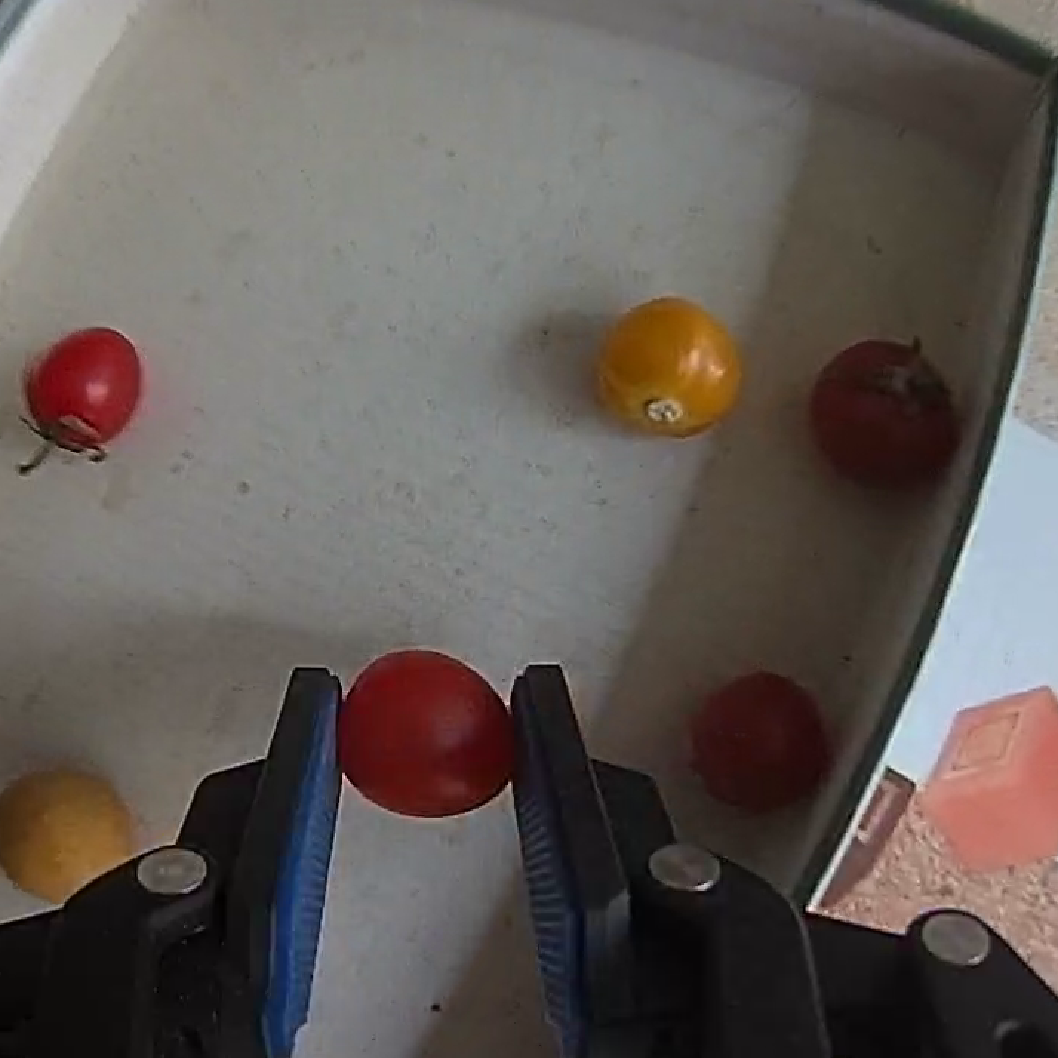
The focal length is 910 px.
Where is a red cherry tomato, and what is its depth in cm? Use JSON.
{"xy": [423, 725], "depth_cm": 11.7}
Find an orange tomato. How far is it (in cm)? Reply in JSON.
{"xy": [669, 363], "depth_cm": 13.1}
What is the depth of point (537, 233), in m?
0.16
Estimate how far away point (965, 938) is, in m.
0.06
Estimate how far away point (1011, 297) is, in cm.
10.6
